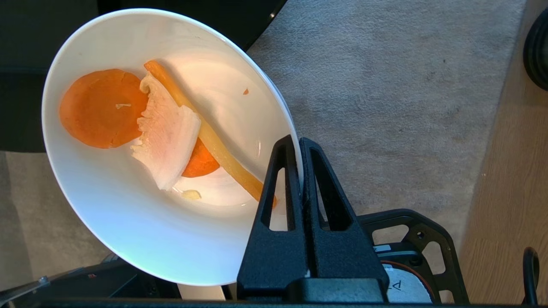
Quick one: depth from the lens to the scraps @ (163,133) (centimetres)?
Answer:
The camera is 14.7 cm from the scraps @ (163,133).
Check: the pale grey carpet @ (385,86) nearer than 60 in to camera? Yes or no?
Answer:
Yes.
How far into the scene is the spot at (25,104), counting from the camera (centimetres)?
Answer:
Somewhere near 36.0 cm.
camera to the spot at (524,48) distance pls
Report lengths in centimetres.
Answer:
Maybe 64.3 cm.
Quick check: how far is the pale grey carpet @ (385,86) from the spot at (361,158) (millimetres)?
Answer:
I'd say 199 mm.
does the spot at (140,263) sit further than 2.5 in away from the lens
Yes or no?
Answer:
Yes.
